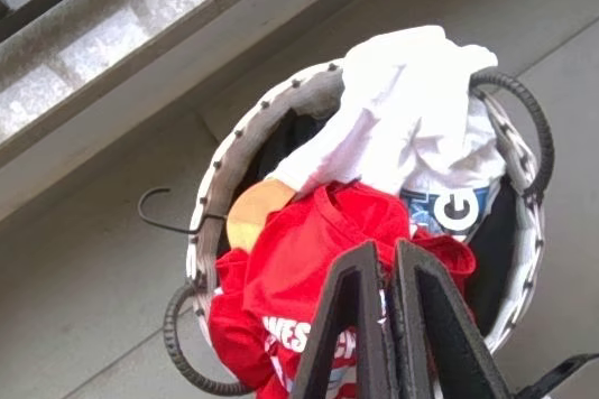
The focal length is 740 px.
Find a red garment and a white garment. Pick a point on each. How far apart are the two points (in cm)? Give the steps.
Red garment: at (346, 215), depth ≈ 73.2 cm
White garment: at (405, 139), depth ≈ 75.2 cm
Gap across the image ≈ 10.1 cm
Depth gap = 75.2 - 73.2 = 2.0 cm
Total distance = √(gap across the image² + depth gap²) = √(10.1² + 2.0²) = 10.3 cm
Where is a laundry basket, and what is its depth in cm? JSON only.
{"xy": [305, 94], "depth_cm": 79.8}
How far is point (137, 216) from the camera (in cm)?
114.7
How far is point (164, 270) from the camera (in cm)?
114.9
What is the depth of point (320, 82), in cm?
78.3
